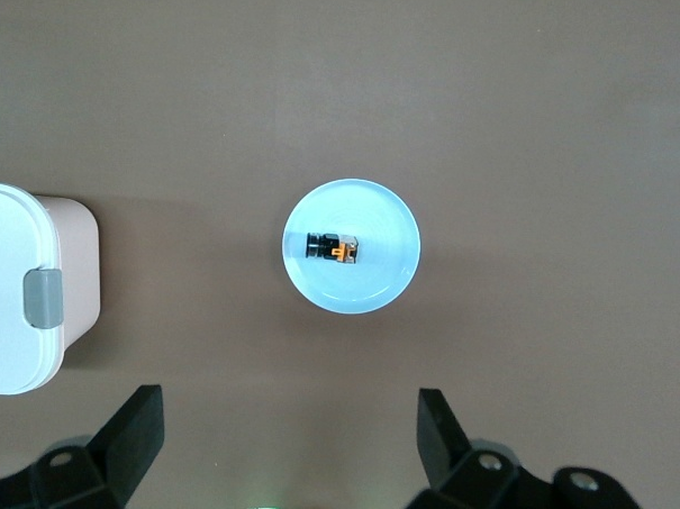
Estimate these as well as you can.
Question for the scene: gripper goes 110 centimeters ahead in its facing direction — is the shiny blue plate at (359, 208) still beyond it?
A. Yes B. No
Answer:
B
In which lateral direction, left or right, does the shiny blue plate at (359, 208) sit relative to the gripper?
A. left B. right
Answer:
B
